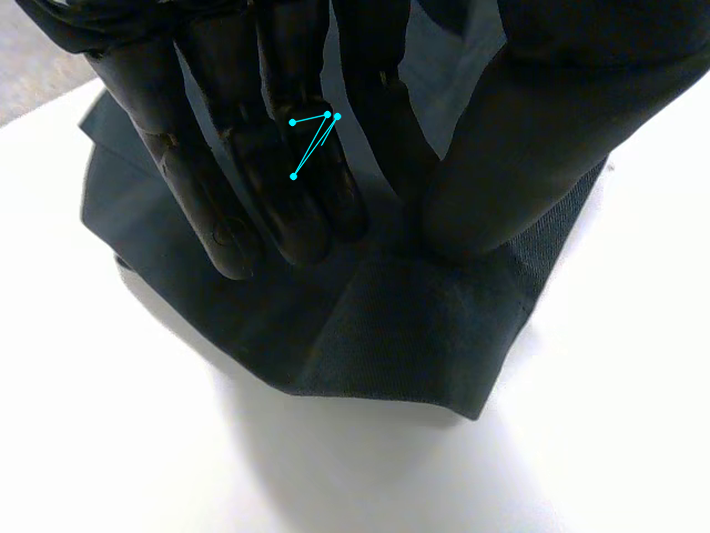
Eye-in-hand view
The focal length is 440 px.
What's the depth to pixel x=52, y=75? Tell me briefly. Relative to the camera, pixel x=52, y=75 sits at a depth of 57.6 cm.
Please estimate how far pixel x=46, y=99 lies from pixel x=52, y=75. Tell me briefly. The Euclidean distance from pixel x=46, y=99 to pixel x=52, y=75 measures 3.3 cm.
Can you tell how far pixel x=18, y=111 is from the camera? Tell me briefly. Relative to the camera, pixel x=18, y=111 sits at a depth of 56.9 cm.
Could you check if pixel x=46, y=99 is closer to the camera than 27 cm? No.
